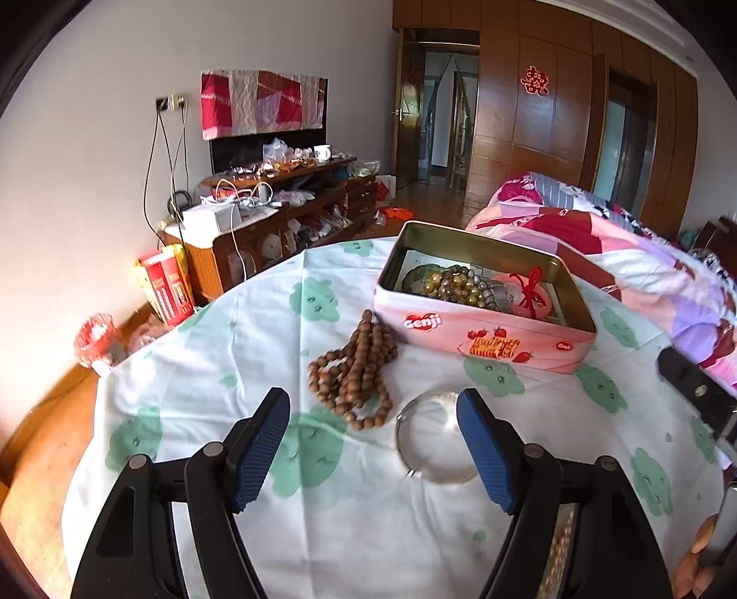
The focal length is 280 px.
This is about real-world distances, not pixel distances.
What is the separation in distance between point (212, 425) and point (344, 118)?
92.17 inches

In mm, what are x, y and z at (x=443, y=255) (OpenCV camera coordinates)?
(92, -55, 339)

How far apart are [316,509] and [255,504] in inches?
1.35

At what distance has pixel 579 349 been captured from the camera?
18.5 cm

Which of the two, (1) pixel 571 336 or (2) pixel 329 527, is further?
(1) pixel 571 336

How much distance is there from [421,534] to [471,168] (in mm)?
3110

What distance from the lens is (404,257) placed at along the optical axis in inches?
12.84

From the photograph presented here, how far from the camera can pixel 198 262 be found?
1.03 metres

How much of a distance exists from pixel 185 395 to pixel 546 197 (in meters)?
1.37

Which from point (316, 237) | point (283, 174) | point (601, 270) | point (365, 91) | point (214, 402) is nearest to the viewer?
point (214, 402)

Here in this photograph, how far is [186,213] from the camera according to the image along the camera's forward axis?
36.38 inches

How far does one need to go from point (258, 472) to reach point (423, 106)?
13.298 ft

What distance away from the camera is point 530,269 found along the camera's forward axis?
1.012ft

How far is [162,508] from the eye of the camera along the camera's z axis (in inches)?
1.92

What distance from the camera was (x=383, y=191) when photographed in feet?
8.19

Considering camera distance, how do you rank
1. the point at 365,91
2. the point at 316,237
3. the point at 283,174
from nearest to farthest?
the point at 283,174 → the point at 316,237 → the point at 365,91

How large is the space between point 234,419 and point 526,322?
0.713 ft

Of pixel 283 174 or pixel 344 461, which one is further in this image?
pixel 283 174

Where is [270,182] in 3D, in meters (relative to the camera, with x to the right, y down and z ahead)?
(-0.430, -0.524, 1.130)

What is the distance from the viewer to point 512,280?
304mm

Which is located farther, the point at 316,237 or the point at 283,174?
the point at 316,237

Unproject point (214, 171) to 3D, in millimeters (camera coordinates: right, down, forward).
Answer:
(-737, -628, 1117)

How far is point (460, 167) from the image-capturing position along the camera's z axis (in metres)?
3.51
